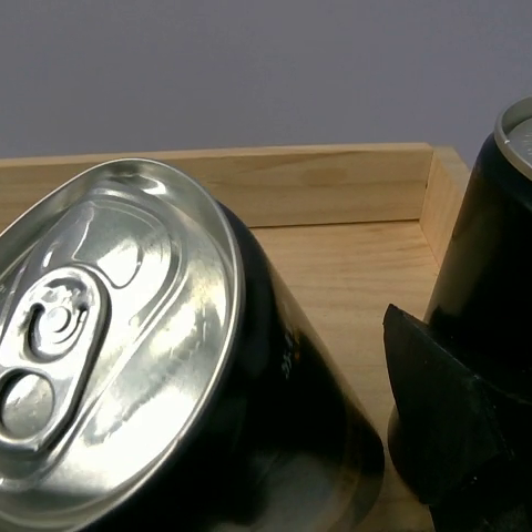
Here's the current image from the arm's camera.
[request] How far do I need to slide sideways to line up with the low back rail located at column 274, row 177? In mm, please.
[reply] right by 5
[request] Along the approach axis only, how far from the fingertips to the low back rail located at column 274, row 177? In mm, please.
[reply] 134
